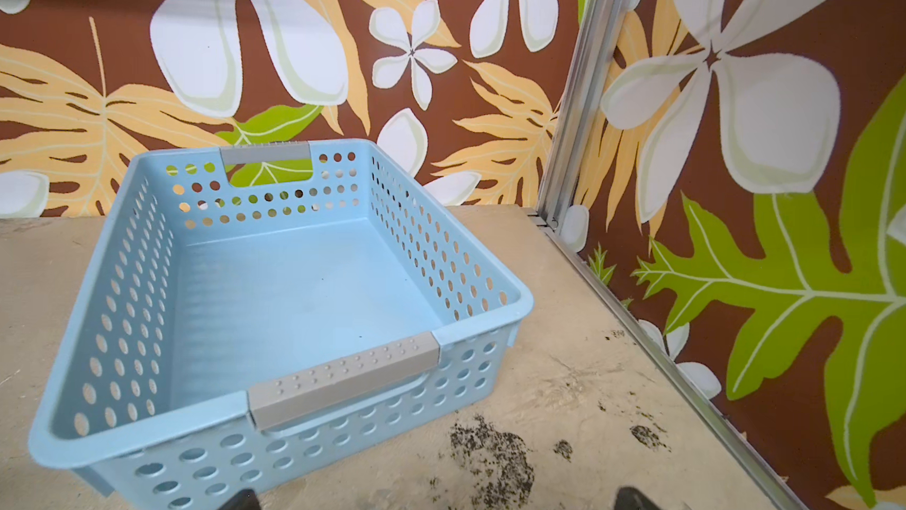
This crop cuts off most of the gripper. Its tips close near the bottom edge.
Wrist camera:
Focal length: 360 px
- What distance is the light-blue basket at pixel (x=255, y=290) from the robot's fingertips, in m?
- I estimate 0.268 m.
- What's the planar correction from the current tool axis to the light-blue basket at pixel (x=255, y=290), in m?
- Shift 0.156 m to the left and 0.037 m down.
